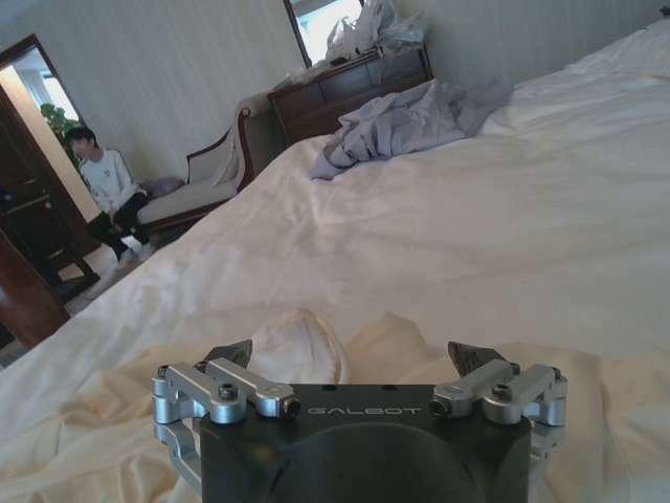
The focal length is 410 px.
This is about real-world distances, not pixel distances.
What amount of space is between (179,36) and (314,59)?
47.84 inches

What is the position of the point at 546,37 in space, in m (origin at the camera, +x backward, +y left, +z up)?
(-2.871, -1.541, 1.540)

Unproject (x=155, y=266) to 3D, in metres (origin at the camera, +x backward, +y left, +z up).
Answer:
(-0.779, 0.332, -0.023)

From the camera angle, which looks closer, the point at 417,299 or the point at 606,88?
the point at 417,299

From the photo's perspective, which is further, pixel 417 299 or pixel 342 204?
pixel 342 204

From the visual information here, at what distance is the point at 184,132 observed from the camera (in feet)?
12.648

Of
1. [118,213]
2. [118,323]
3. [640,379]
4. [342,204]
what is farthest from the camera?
[118,213]

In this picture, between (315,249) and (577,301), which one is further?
(315,249)

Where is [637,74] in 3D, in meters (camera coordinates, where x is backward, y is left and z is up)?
(-0.858, -0.651, 0.380)

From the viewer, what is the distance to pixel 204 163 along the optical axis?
12.688 ft

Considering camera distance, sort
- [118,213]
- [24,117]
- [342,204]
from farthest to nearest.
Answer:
[24,117], [118,213], [342,204]

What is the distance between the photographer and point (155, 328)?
55.8 centimetres

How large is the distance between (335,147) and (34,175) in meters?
4.606

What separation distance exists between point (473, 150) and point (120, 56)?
3.938 m

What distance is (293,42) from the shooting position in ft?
10.735

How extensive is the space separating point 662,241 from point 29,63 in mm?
5222

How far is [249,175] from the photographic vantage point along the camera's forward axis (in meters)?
3.096

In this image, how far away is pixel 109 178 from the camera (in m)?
3.510

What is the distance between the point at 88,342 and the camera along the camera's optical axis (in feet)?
1.928

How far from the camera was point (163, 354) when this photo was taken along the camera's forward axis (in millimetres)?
425

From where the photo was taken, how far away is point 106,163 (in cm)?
345.9

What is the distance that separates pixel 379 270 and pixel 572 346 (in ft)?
0.780

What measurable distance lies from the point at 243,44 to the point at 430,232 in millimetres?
3423
